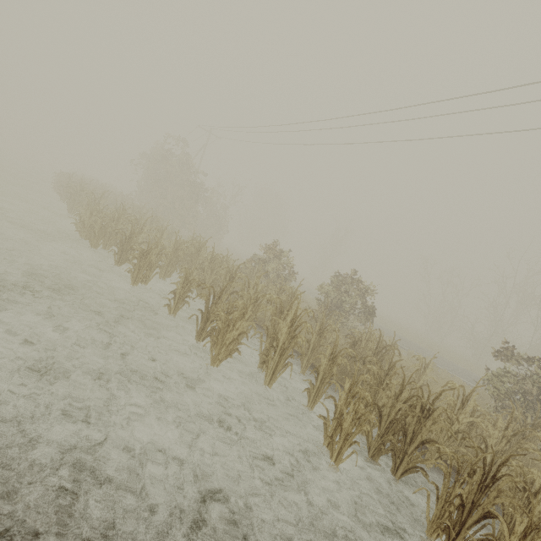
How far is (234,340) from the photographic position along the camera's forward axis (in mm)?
5172

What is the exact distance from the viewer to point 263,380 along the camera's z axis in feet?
18.6

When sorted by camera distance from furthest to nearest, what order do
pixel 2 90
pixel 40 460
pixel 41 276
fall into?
pixel 2 90 → pixel 41 276 → pixel 40 460

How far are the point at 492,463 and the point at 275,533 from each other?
2618 mm

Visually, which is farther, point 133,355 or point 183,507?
point 133,355

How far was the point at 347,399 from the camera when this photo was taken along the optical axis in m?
4.14

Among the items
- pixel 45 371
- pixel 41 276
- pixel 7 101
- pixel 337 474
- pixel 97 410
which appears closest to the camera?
pixel 97 410

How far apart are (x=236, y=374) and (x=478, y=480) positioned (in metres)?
3.91

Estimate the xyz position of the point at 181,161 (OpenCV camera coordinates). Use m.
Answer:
(-7.29, -8.88, 22.11)

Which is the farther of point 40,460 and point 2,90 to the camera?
point 2,90

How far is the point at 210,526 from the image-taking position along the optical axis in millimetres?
2533

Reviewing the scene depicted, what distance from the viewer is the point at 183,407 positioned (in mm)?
3934

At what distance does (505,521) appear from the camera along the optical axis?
2.94 metres

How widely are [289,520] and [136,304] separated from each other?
5572 millimetres

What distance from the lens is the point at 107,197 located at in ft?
53.2

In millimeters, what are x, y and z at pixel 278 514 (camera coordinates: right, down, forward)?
(87, 2650, 2939)

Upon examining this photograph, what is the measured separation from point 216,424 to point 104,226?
8.44 meters

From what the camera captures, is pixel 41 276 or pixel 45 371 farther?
pixel 41 276

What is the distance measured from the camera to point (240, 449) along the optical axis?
361 centimetres

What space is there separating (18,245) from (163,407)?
6.91m

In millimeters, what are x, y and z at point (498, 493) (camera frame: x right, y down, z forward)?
(2698, 2638, 3203)

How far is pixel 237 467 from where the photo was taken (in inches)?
130

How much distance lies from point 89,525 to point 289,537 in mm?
1871
